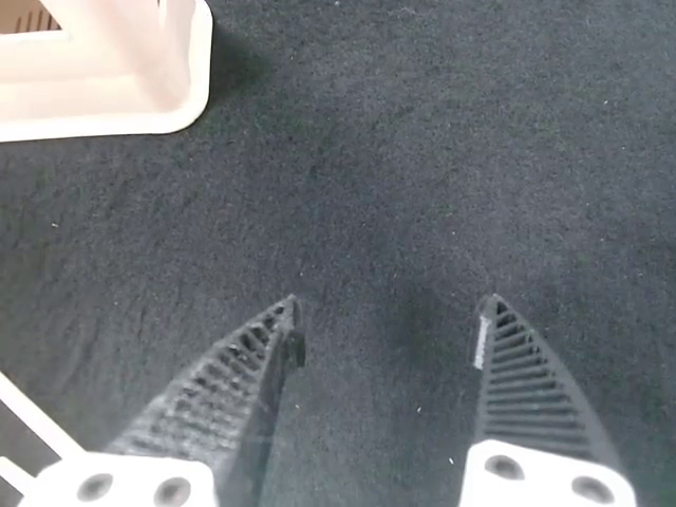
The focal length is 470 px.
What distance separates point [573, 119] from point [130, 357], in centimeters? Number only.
18.8
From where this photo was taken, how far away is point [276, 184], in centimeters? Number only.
18.4
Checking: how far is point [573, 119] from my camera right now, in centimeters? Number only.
18.7
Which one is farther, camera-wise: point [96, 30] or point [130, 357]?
point [130, 357]
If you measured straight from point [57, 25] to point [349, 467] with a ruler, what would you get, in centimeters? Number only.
16.4
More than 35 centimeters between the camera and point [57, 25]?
no
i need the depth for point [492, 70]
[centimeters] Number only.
19.5
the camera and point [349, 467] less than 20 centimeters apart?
yes
